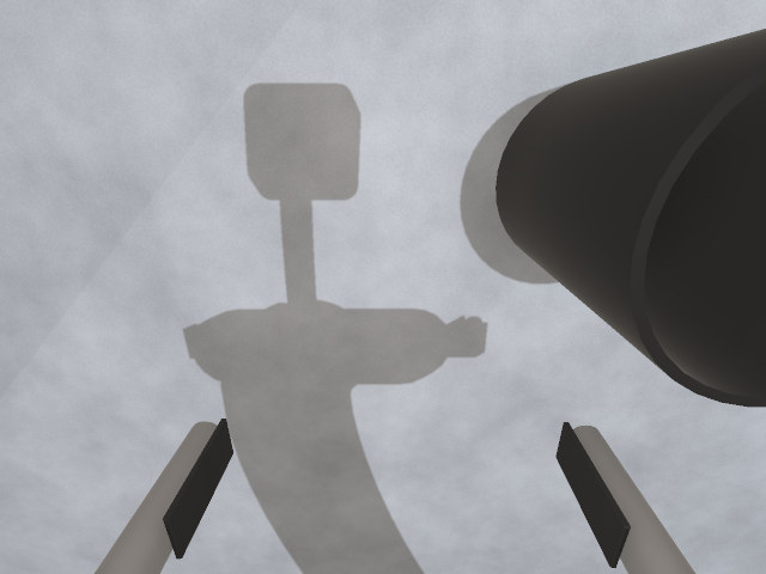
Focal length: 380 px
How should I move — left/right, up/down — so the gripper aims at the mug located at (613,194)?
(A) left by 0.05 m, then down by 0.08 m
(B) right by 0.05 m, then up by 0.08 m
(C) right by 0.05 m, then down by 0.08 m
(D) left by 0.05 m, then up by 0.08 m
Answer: (B)
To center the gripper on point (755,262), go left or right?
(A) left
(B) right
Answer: (B)
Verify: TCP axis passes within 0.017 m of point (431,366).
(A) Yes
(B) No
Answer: (B)
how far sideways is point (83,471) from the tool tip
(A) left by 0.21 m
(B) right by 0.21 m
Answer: (A)
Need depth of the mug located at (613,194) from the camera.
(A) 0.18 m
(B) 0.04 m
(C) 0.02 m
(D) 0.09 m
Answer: (D)
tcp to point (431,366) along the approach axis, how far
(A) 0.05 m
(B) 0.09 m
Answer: (B)
